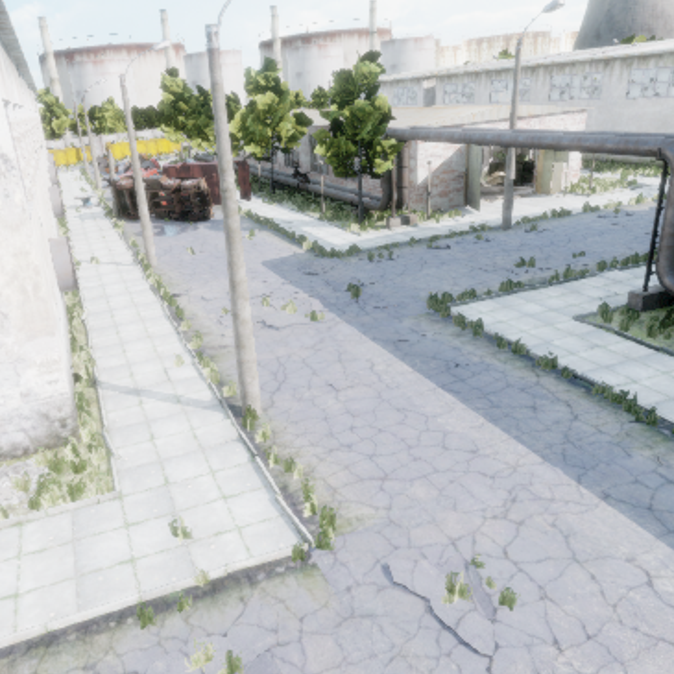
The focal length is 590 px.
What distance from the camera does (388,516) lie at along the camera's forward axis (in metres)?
11.5

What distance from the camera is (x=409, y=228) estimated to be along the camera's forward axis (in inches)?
1341

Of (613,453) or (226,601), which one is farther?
(613,453)

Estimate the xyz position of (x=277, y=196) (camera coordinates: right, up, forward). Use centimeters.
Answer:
(-474, 1085, 4541)

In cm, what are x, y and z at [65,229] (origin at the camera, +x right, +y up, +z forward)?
(-1830, 721, 3774)

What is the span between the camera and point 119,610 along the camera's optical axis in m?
9.33

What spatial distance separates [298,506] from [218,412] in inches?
176

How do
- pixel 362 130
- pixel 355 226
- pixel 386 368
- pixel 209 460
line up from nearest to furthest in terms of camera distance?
pixel 209 460, pixel 386 368, pixel 362 130, pixel 355 226

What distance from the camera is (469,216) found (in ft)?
118

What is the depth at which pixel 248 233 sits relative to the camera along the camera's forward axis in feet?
115

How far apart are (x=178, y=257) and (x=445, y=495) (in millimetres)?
22727

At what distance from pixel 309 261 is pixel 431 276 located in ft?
20.5

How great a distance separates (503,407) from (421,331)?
5.25 m

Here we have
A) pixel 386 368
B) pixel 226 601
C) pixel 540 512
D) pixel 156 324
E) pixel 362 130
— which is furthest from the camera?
pixel 362 130

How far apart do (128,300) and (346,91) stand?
54.6 ft

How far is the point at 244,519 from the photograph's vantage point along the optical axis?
448 inches

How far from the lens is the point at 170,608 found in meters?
9.39

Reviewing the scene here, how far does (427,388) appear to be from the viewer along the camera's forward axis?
1621 cm

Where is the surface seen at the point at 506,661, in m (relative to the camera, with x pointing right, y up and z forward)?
(2.32, -4.55, 8.63)

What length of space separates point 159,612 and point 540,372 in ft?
38.8

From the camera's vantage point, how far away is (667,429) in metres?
14.1

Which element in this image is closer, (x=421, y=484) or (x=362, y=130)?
(x=421, y=484)

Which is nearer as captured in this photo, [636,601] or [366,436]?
[636,601]
